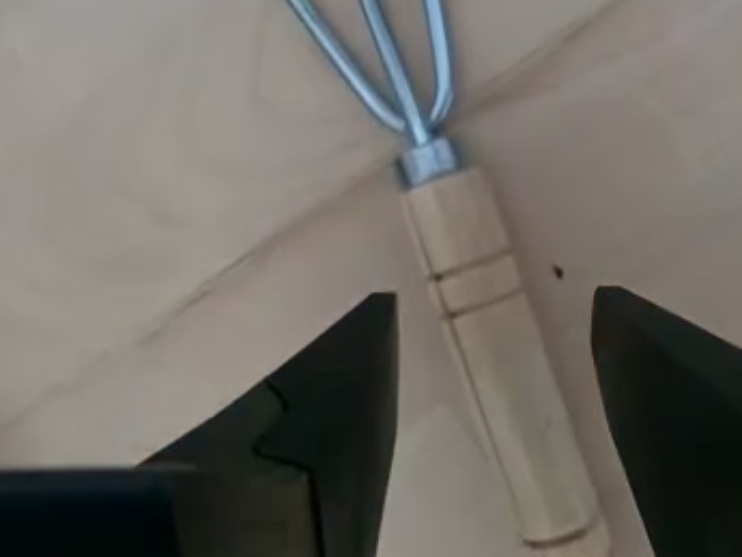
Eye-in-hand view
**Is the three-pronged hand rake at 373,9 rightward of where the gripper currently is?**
no

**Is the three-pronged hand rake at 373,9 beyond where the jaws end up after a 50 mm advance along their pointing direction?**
no

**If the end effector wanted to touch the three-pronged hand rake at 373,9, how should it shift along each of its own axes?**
left: 19 mm, up: 43 mm, forward: 31 mm

